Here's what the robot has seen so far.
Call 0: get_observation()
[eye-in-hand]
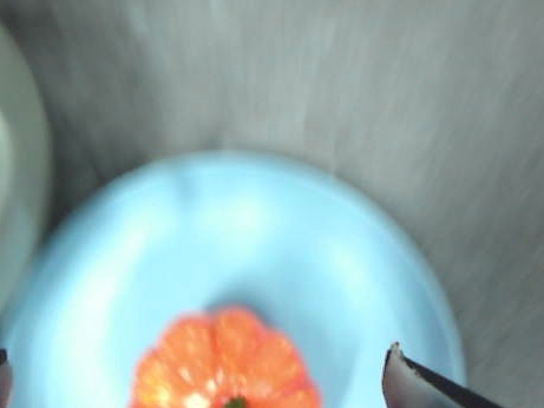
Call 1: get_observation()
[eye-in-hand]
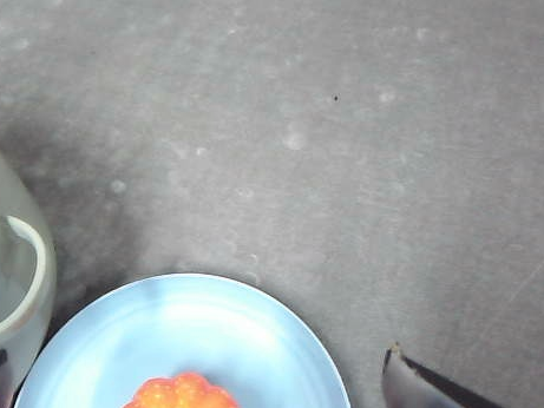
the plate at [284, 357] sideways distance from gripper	5.5 cm to the right
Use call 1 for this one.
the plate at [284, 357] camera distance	34.2 cm
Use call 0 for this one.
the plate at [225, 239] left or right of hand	right
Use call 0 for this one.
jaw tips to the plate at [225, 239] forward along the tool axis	13.5 cm
